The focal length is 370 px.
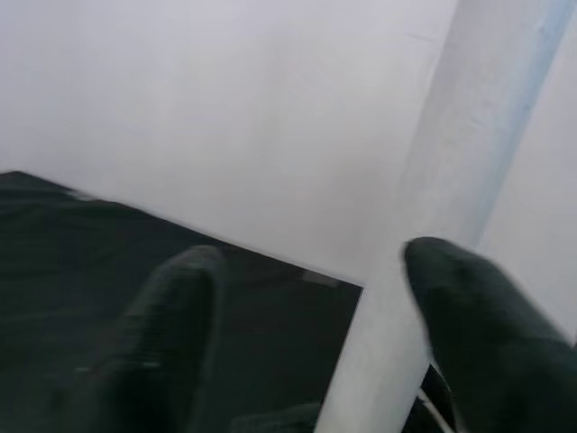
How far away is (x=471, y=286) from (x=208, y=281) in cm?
5.6

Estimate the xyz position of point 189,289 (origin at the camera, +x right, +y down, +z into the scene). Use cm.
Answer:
(-2.1, 1.5, 7.6)

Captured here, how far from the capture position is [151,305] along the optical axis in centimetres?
6.9

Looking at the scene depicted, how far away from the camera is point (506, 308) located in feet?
0.220

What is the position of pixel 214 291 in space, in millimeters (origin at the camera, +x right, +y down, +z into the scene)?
(-19, 19, 91)

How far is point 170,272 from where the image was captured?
0.260 ft

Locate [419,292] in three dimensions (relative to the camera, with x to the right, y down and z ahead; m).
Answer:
(0.031, 0.019, 0.089)

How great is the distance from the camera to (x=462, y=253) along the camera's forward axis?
8.4cm

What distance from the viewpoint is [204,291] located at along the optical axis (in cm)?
8.2

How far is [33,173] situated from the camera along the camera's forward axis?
831 mm

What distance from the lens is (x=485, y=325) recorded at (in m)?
0.067

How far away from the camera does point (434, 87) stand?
0.134 m

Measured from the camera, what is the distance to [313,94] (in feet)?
1.776
